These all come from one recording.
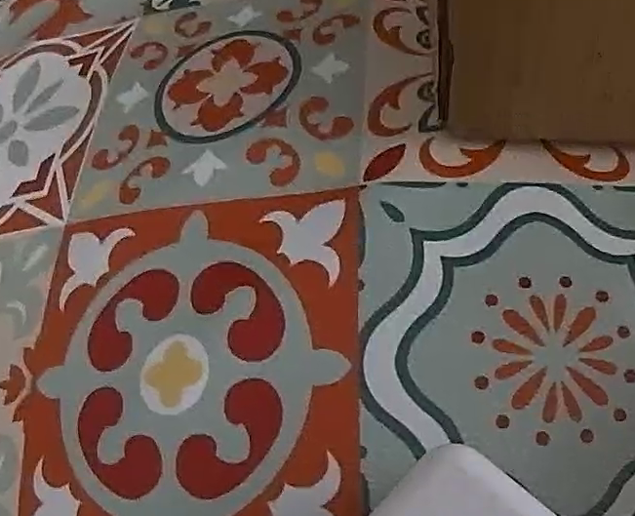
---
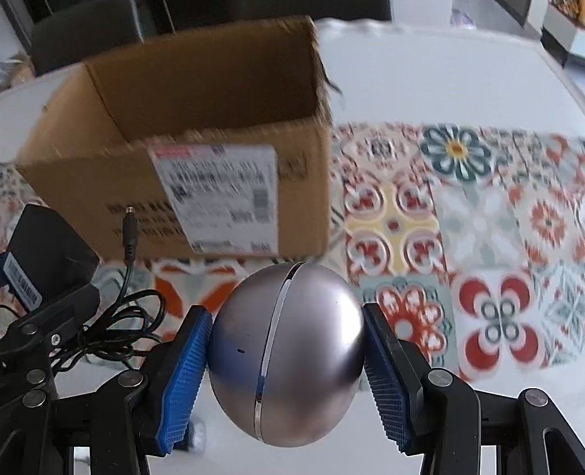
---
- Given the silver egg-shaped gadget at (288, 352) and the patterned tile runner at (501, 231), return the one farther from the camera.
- The patterned tile runner is the farther one.
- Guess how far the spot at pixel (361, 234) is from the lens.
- Estimated at 31.5 centimeters.
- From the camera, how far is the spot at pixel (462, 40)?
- It's 48.8 centimeters away.
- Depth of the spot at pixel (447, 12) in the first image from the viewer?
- I'd estimate 12.6 centimeters.
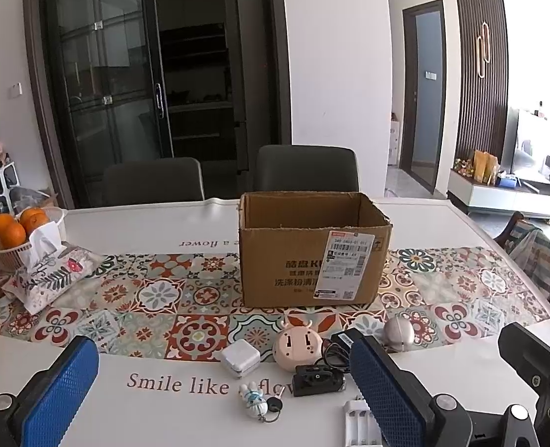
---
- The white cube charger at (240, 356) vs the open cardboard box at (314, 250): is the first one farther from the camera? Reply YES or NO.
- NO.
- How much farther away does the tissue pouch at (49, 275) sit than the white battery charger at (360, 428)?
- It's 17.7 centimeters farther away.
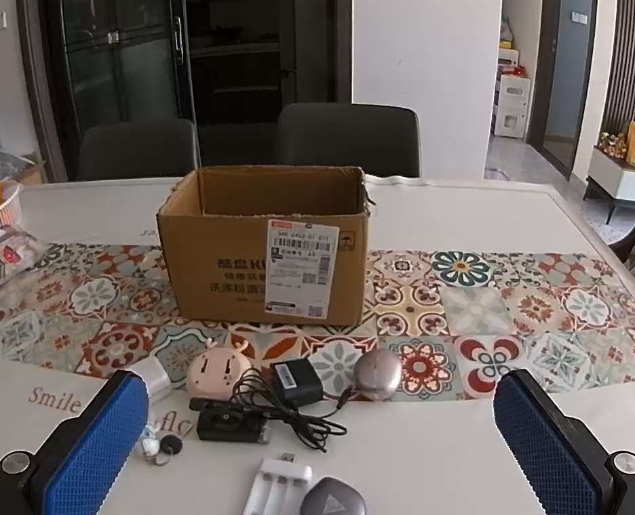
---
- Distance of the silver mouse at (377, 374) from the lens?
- 41.5 centimeters.
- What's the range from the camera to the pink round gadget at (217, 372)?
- Roughly 41.1 centimeters.
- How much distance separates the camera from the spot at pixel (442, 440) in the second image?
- Roughly 5.6 centimeters from the viewpoint.
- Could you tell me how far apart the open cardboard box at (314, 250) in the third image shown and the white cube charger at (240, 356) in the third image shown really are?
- Just about 18.9 centimeters.
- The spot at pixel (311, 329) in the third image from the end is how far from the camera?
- 9.8 centimeters.
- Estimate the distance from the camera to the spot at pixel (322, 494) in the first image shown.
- Close to 12.5 centimeters.
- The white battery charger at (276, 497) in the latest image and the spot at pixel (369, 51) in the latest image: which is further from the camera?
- The spot at pixel (369, 51) in the latest image, it's more distant.
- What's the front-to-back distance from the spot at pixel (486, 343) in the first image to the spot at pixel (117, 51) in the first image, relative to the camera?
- The gap is 8.4 centimeters.
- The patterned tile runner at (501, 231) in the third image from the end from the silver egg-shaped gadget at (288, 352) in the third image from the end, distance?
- Looks like 29.6 centimeters.
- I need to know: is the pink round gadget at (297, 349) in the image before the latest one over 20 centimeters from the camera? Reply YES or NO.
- YES.
